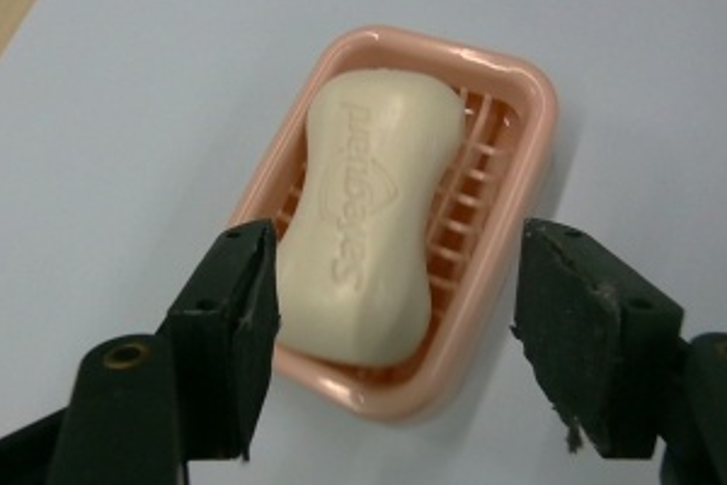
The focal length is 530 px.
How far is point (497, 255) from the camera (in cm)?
15.2
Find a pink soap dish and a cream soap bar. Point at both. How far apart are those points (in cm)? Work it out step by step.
Pink soap dish: at (371, 384), depth ≈ 14.9 cm
Cream soap bar: at (386, 115), depth ≈ 15.8 cm
Difference in the image plane ≈ 7.8 cm
Depth difference = 15.8 - 14.9 = 0.9 cm
Total distance = √(difference in the image plane² + depth difference²) = √(7.8² + 0.9²) = 7.9 cm
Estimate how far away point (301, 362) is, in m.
0.155
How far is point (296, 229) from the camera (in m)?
0.155
